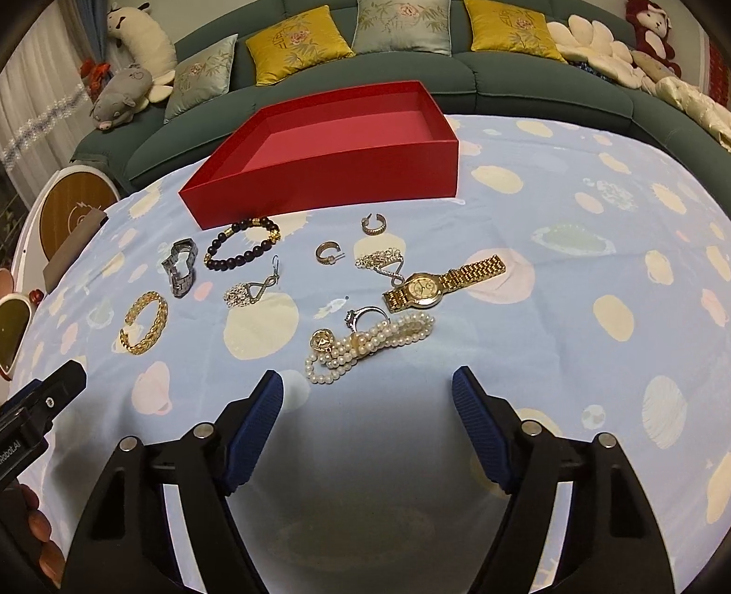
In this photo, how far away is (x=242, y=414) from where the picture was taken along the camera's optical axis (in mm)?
81

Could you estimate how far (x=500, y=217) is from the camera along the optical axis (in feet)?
0.624

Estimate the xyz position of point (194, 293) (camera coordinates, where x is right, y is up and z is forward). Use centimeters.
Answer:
(-13.6, 0.3, 19.9)

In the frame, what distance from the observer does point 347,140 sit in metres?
0.310

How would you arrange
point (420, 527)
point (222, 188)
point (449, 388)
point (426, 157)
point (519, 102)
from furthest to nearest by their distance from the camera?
point (519, 102)
point (222, 188)
point (426, 157)
point (449, 388)
point (420, 527)

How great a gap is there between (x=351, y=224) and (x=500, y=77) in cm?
85.6

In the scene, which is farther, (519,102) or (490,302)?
(519,102)

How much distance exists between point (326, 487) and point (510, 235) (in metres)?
0.188

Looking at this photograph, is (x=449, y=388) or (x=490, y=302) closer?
(x=449, y=388)

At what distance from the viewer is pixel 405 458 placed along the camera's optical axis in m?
0.112

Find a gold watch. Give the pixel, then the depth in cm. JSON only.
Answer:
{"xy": [426, 286], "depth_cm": 16.3}

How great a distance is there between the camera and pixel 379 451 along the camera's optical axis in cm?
11.5

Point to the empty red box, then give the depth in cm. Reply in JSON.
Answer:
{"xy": [328, 179], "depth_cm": 20.3}

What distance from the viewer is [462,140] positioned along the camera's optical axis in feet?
0.890

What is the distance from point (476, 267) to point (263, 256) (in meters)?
0.153

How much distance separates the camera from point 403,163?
189 millimetres

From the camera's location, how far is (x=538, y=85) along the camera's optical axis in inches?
23.32

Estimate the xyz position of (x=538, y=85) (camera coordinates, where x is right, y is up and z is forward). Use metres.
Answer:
(0.546, 0.663, 0.593)

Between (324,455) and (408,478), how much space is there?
0.040 metres
